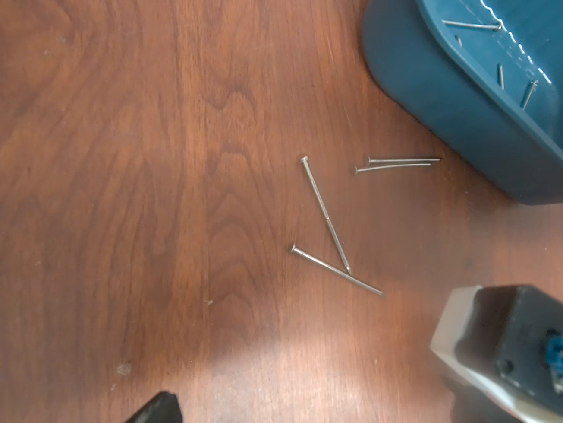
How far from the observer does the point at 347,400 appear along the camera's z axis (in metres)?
0.171

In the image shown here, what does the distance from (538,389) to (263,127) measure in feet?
0.560

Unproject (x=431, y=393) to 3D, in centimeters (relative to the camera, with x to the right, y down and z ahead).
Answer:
(10.8, 12.3, 18.9)

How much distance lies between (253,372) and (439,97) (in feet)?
0.626

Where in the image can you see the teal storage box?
(473,137)

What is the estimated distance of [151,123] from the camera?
6.24 inches

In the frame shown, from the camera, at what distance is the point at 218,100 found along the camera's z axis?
0.170 m

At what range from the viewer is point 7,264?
5.32 inches

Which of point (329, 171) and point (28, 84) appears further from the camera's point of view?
point (329, 171)

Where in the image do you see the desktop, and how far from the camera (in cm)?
[91,146], 15.0 cm

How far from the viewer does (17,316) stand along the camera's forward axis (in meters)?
0.133

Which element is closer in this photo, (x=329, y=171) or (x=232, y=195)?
(x=232, y=195)

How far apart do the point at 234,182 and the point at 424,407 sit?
193 mm

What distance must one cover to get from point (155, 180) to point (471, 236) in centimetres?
22.8

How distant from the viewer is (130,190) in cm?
15.2

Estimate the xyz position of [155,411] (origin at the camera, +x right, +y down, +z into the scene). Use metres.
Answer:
(-0.035, 0.053, 0.085)

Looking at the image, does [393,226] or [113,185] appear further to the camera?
[393,226]

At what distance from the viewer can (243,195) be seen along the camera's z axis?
6.60 inches

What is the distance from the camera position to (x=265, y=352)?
0.160 meters
